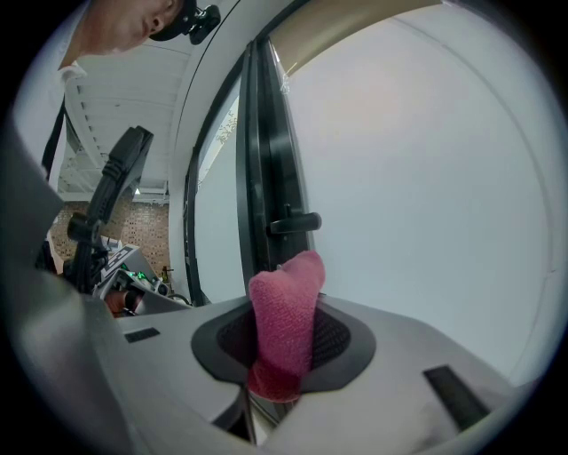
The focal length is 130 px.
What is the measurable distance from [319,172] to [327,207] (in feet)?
0.251

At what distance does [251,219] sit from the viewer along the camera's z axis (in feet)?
1.027

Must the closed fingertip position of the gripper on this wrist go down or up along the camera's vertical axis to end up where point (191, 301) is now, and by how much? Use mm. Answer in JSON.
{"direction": "down", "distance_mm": 1357}

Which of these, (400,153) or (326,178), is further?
(326,178)

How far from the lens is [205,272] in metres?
1.102

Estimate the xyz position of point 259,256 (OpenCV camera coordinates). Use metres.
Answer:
(-0.059, 0.077, 0.301)

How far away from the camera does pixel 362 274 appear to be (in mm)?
204

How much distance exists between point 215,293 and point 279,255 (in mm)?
949

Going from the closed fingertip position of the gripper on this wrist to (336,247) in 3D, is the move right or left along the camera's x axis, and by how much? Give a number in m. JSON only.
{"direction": "right", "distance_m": 0.103}

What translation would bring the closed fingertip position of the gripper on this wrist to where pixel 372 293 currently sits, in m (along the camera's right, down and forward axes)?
(0.154, 0.066, 0.082)

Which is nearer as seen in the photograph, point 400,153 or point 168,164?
point 400,153

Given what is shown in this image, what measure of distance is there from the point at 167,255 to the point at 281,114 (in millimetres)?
3790

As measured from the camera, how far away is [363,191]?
0.206 metres

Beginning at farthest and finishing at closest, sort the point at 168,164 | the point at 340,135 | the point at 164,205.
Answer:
the point at 164,205, the point at 168,164, the point at 340,135

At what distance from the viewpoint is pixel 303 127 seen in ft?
0.965

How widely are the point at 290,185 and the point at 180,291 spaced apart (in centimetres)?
276.9

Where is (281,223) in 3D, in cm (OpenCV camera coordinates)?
(-0.5, 0.1, 21.4)

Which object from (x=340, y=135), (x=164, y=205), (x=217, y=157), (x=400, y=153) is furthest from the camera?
(x=164, y=205)

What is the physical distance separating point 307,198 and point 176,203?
8.960 ft

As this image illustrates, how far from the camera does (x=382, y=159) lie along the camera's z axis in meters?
0.180

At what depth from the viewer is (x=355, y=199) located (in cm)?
21.6

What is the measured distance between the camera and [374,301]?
0.183 metres

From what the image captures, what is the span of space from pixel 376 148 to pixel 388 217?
4.62 inches

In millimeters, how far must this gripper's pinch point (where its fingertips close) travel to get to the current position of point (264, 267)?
196

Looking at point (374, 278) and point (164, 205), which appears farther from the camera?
point (164, 205)

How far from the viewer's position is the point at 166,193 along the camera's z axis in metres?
2.616

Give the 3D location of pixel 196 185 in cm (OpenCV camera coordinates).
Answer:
(-113.7, -48.4, 151.3)
